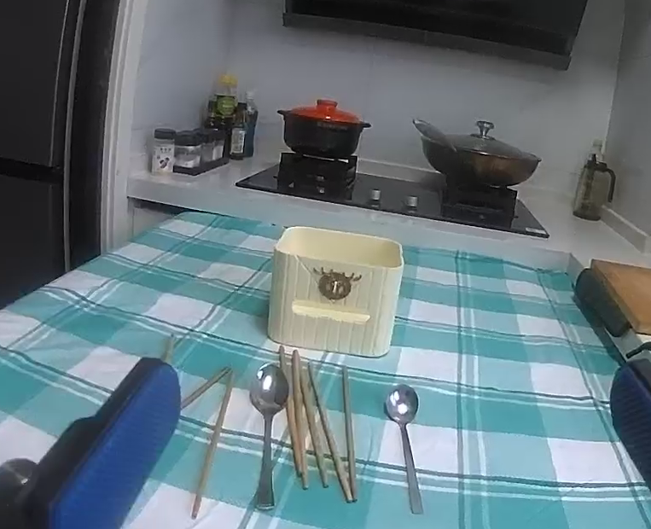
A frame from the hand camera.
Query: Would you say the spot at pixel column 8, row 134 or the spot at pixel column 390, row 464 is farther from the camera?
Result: spot at pixel column 8, row 134
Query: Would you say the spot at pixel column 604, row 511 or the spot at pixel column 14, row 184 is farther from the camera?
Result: spot at pixel column 14, row 184
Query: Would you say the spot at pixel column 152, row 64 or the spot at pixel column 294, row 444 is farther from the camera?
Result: spot at pixel column 152, row 64
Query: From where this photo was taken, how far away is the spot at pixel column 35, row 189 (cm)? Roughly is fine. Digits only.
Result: 116
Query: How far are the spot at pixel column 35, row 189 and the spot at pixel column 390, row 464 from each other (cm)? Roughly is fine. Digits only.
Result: 111
